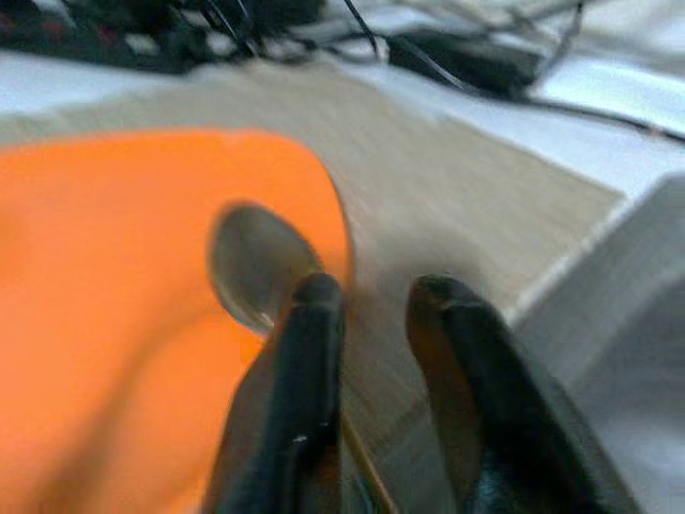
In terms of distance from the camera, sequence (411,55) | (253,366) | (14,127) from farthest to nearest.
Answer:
(411,55), (14,127), (253,366)

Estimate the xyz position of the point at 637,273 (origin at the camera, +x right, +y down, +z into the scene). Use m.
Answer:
(0.147, 0.010, 0.212)

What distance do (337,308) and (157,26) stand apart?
1.296 feet

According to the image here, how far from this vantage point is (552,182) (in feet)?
0.892

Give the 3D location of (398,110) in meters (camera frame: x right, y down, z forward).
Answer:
(0.045, -0.114, 0.343)

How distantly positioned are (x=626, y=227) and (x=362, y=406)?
192 mm

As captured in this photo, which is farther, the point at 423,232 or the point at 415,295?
the point at 423,232

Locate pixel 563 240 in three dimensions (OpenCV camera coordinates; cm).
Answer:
(11.8, -0.7, 22.8)

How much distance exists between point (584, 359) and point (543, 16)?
32.0cm

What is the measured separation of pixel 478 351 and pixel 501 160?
0.819 feet

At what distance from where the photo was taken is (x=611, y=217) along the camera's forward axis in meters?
0.246

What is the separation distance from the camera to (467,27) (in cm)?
41.5

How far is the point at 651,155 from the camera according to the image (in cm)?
30.7

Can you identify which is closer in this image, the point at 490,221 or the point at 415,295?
the point at 415,295

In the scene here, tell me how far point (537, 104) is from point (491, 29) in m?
0.091

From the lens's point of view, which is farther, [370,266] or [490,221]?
[490,221]

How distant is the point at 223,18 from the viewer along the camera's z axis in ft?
1.318

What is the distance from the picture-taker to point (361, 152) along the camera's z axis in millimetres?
285

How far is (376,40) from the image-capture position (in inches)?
17.62

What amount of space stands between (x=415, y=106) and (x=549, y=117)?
11.1 cm

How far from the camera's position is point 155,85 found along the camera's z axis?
1.197ft

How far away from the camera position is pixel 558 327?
0.183 m

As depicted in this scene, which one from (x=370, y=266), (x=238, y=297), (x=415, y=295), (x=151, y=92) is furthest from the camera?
(x=151, y=92)
